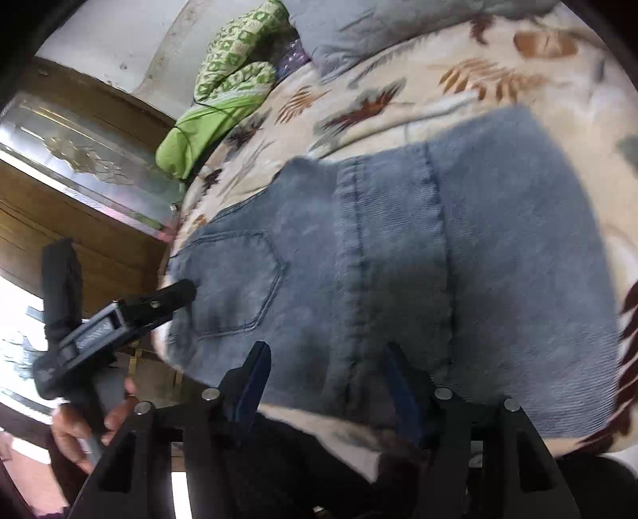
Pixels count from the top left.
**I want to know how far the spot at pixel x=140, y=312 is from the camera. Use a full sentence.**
In camera coordinates, the spot at pixel x=140, y=312 has a depth of 12.4 centimeters.

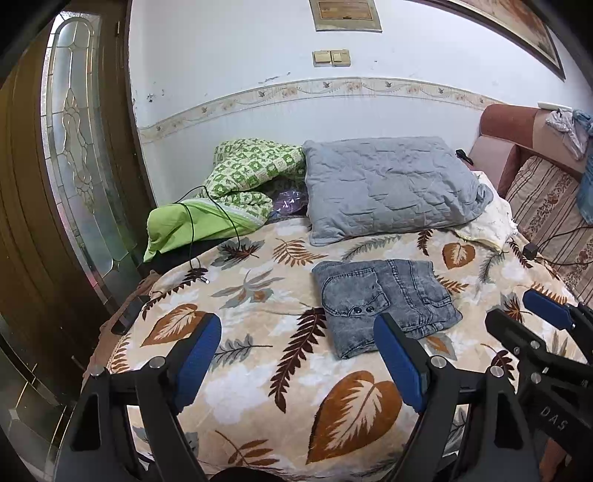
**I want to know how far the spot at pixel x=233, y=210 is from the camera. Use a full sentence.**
In camera coordinates, the spot at pixel x=233, y=210 has a depth of 68.1 centimeters.

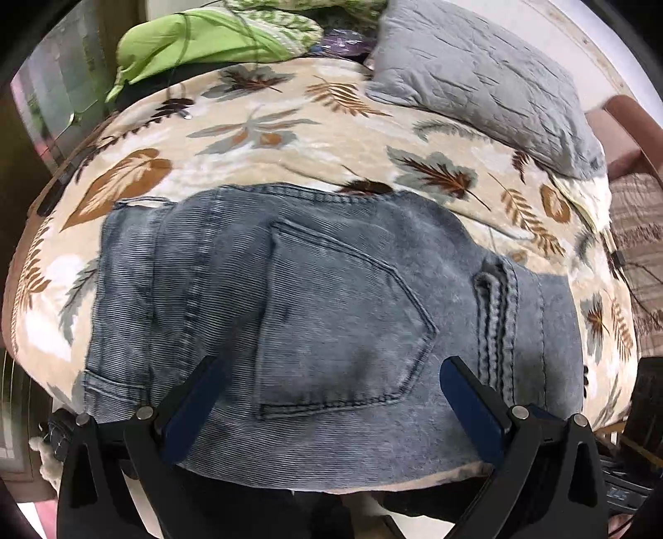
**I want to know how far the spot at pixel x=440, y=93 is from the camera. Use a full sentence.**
In camera coordinates, the spot at pixel x=440, y=93 has a depth of 35.0 centimeters.

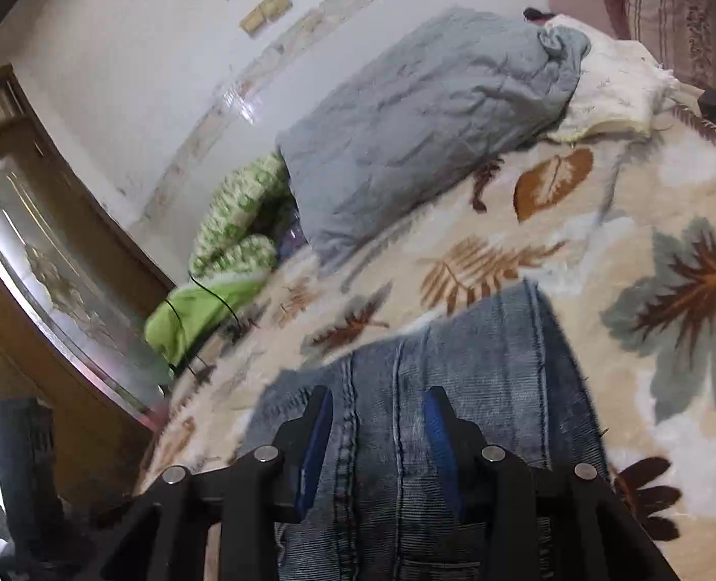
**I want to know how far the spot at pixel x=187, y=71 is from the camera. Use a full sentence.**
In camera coordinates, the spot at pixel x=187, y=71 has a depth of 79.8 centimeters.

